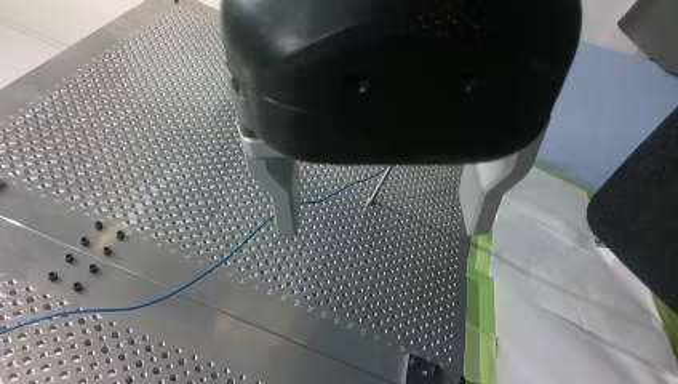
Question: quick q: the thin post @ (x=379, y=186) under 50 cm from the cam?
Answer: No

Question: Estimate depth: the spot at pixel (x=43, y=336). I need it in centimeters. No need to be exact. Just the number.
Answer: 52

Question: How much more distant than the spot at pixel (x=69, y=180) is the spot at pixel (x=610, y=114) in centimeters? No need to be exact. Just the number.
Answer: 67

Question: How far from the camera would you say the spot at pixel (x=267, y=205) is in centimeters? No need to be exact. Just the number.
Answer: 76

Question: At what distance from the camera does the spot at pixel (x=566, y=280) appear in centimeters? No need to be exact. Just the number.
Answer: 93

